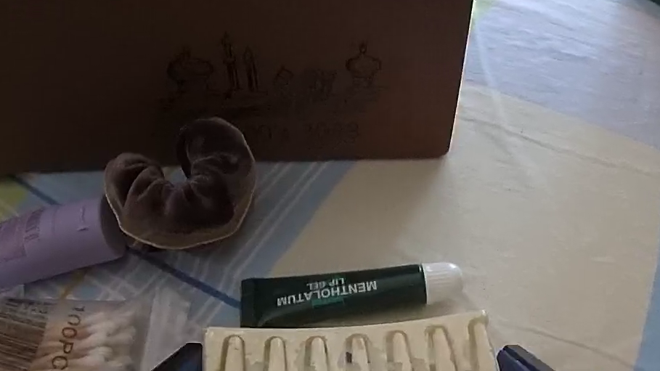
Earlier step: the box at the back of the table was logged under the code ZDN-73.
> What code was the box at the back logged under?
The box was logged under the code ZDN-73.
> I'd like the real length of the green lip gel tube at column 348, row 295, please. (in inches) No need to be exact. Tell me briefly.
Maybe 3 inches.
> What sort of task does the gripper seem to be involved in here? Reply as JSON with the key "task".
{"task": "handling small personal items on a table"}
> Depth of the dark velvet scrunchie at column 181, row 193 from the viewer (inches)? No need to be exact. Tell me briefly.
Roughly 8 inches.
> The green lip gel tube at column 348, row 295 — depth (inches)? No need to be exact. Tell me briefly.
Depth: 8 inches.
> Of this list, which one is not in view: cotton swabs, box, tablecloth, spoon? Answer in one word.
Spoon
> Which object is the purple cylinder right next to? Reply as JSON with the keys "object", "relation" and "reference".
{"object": "purple cylinder", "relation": "next to", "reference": "scrunchie"}
